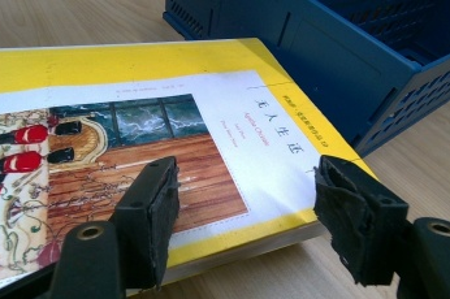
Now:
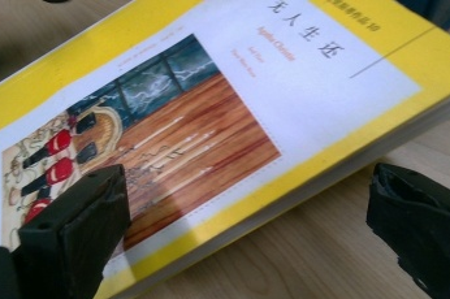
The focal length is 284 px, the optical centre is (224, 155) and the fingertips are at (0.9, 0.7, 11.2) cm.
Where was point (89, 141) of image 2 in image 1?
[67, 145]
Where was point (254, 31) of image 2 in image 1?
[241, 114]
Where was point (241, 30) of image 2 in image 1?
[232, 108]
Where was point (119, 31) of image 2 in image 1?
[124, 62]
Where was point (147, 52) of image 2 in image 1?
[147, 92]
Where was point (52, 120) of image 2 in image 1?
[29, 111]
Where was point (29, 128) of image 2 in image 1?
out of view
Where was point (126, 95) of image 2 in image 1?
[119, 120]
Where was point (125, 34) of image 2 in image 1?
[129, 68]
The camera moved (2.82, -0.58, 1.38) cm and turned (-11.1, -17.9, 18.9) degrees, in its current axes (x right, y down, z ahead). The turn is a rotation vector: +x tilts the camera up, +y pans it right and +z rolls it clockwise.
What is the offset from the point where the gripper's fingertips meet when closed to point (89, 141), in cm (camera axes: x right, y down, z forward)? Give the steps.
Match in image 1: (67, 145)
Lens distortion: small
Corrected for the turn = (67, 145) rotated by (11.1, 17.9, -18.9) degrees = (163, 127)
Parallax in x = 163 - 89 = 74 px
Pixels from centre = 163 - 224 = -61 px
Depth = (focal length * move right - pixels from centre * move ahead) / parallax = (284 * 2.82 - (-61) * 1.38) / 74 = (800.88 - (-84.18)) / 74 = 885.06 / 74 = 12.0 cm
Right of the camera = (x - centre x) * depth / focal length = (89 - 224) * 12.0 / 284 = -5.7 cm
Down from the camera = (y - centre y) * depth / focal length = (141 - 155) * 12.0 / 284 = -0.6 cm
From the fingertips = (right, down, depth) - fingertips = (-5.7, -0.6, 12.0) - (0.9, 0.7, 11.2) = (-6.6, -1.3, 0.8) cm
Between the fingers? no
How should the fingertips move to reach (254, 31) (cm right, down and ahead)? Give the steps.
Match in image 1: (241, 114)
Lens distortion: small
Corrected for the turn = (241, 114) rotated by (11.1, 17.9, -18.9) degrees = (310, 32)
Parallax in x = 310 - 254 = 56 px
Pixels from centre = 310 - 224 = 86 px
Depth = (focal length * move right - pixels from centre * move ahead) / parallax = (284 * 2.82 - 86 * 1.38) / 56 = (800.88 - 118.68) / 56 = 682.2 / 56 = 12.2 cm
Right of the camera = (x - centre x) * depth / focal length = (254 - 224) * 12.2 / 284 = 1.3 cm
Down from the camera = (y - centre y) * depth / focal length = (31 - 155) * 12.2 / 284 = -5.3 cm
From the fingertips = (right, down, depth) - fingertips = (1.3, -5.3, 12.2) - (0.9, 0.7, 11.2) = (0.4, -6.0, 1.0) cm
Between the fingers? no
